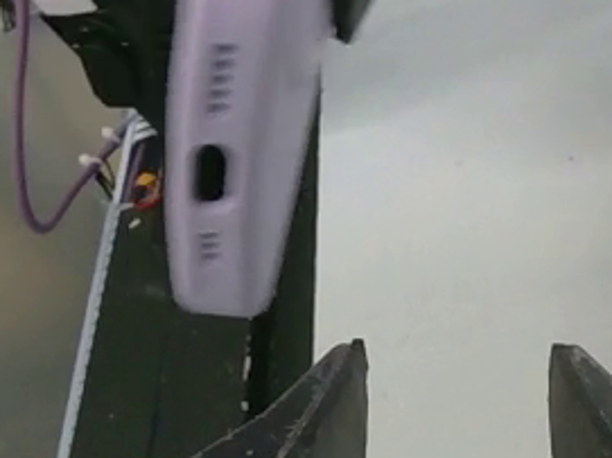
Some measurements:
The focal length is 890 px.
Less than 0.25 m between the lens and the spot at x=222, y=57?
Yes

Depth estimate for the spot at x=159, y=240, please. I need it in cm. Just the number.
63.0

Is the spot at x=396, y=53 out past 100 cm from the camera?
No

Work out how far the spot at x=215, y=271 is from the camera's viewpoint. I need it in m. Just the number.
0.141

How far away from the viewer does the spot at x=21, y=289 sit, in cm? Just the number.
68.1

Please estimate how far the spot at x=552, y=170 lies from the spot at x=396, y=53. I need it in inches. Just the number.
7.1

